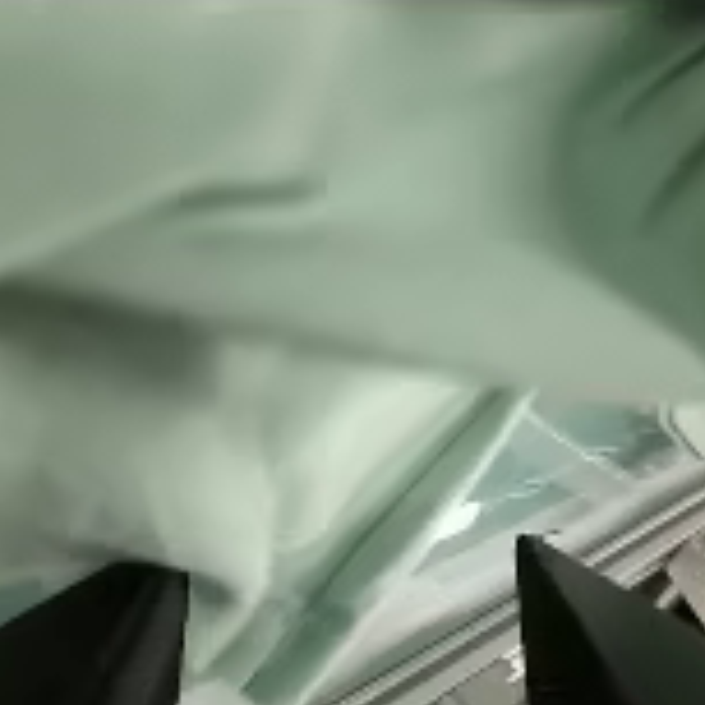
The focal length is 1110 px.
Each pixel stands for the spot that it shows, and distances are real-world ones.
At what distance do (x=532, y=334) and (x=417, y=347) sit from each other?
0.04m

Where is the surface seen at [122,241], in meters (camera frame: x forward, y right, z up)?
(0.124, -0.026, 0.012)

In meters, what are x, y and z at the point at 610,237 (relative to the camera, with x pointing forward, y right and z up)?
(0.199, 0.046, 0.021)

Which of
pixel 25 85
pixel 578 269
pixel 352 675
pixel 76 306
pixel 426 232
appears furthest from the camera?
pixel 352 675

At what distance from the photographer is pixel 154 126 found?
11.6 cm

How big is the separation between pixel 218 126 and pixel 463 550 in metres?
0.18

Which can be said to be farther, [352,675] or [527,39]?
[352,675]

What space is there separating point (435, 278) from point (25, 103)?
0.08m

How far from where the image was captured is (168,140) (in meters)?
0.12

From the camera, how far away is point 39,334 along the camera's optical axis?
0.13 metres

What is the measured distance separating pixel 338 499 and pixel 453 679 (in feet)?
0.47

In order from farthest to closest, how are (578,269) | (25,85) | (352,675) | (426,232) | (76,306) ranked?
1. (352,675)
2. (578,269)
3. (426,232)
4. (76,306)
5. (25,85)

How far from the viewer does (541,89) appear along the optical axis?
157 millimetres

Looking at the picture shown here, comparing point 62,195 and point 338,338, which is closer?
point 62,195

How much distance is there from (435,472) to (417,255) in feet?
0.24

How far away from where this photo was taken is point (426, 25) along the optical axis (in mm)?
132

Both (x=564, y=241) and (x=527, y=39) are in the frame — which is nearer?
(x=527, y=39)

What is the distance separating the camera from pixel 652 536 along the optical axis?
1.320 feet

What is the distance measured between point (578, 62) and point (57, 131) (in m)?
0.08

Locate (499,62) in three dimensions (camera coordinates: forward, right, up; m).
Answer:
(0.146, 0.019, 0.038)

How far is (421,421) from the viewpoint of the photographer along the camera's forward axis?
0.674 feet

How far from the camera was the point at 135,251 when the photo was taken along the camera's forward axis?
127 millimetres

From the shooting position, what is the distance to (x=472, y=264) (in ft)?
0.58
